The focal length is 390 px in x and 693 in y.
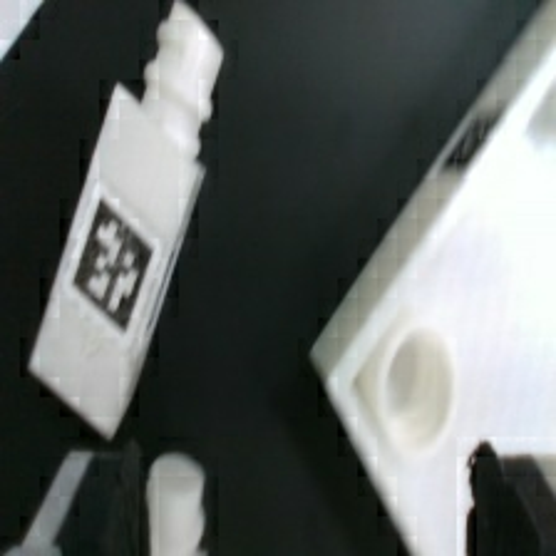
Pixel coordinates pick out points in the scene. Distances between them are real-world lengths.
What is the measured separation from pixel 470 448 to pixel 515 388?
1.04 inches

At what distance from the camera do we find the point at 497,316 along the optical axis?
18.2 centimetres

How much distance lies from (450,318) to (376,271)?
4.1 centimetres

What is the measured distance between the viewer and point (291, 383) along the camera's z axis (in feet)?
0.574

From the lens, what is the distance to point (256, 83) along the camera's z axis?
0.165 meters

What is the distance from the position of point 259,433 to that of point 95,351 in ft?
0.234

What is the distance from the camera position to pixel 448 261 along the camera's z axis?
17.7cm

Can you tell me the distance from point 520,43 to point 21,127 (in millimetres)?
212

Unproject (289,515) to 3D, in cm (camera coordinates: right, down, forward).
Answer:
(0.3, 6.2, 17.9)

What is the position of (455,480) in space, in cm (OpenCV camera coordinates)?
(8.1, 5.5, 18.5)

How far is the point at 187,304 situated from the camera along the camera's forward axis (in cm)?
16.8

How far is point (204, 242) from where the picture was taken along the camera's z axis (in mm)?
167

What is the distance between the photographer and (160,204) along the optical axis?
0.134 m

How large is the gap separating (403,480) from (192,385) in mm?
99

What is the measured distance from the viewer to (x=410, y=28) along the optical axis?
0.561 feet

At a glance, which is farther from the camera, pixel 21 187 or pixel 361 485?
pixel 361 485

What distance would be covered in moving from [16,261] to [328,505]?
0.145 m

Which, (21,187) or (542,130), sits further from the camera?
(542,130)

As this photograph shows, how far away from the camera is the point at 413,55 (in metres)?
0.172

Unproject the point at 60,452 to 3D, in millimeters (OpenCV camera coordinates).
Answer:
(-93, 42, 166)
